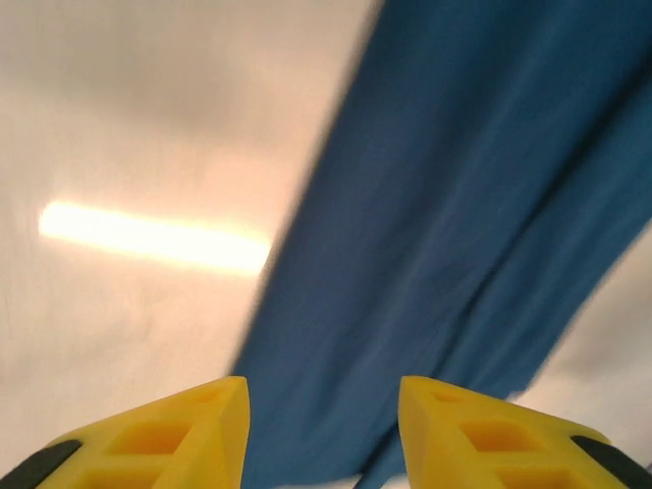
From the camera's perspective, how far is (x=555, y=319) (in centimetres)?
25.9

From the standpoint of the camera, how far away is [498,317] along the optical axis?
0.773ft

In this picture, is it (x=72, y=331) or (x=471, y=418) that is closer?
(x=471, y=418)

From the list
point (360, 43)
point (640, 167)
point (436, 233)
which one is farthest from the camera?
point (640, 167)

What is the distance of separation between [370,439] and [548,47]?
0.242m

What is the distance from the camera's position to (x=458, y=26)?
13.8 centimetres

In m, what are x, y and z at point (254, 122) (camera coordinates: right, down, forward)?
(-0.022, -0.041, 0.133)

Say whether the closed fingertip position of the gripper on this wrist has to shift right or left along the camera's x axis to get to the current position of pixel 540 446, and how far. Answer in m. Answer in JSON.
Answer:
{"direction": "right", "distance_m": 0.033}

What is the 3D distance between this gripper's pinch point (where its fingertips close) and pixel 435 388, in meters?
0.026

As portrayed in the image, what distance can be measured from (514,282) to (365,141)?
133mm

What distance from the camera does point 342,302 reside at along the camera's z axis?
0.190 metres

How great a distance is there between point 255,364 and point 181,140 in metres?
0.113

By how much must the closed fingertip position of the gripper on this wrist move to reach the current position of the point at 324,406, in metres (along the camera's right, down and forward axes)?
(0.002, 0.057, 0.136)

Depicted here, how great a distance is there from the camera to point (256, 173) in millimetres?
143

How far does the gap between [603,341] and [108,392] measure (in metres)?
0.335

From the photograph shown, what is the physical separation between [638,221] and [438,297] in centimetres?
13.3

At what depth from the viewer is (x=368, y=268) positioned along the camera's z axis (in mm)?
184

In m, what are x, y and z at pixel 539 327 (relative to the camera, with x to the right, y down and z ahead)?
(0.142, 0.053, 0.256)

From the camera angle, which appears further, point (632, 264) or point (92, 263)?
point (632, 264)

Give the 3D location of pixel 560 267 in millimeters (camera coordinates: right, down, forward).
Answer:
(140, 13, 231)

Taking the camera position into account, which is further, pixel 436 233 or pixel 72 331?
pixel 436 233

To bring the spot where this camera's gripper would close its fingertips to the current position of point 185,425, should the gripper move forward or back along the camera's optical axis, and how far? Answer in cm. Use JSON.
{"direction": "back", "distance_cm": 2.3}

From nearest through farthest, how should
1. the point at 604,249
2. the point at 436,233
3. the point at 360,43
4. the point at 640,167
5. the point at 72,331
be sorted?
the point at 360,43 → the point at 72,331 → the point at 436,233 → the point at 640,167 → the point at 604,249

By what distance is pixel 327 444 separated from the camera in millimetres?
250

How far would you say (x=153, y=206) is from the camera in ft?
0.452

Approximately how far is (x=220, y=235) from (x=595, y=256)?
8.65 inches

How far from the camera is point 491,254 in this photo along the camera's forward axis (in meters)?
0.205
